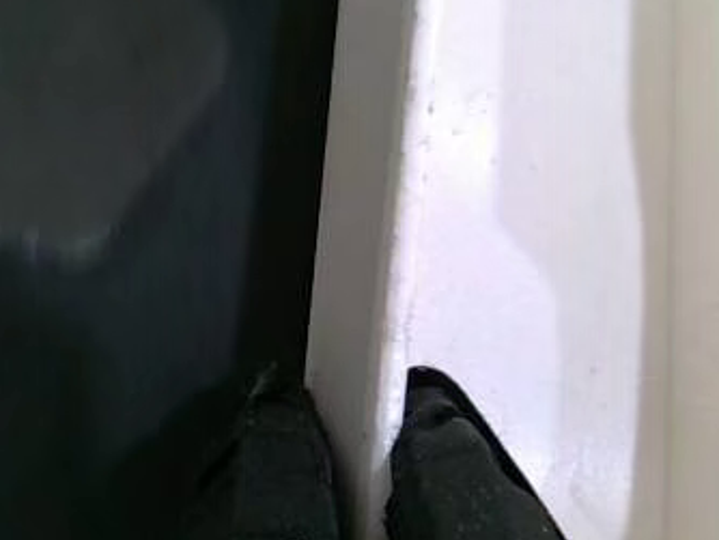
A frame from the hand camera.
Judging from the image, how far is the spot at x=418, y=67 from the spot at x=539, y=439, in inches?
3 inches.
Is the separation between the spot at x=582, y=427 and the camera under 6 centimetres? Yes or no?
No.
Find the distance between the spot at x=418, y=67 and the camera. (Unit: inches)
3 inches.
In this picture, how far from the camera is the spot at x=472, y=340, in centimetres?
13 centimetres.
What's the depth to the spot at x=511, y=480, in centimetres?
8 centimetres.
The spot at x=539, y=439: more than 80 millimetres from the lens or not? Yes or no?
Yes.
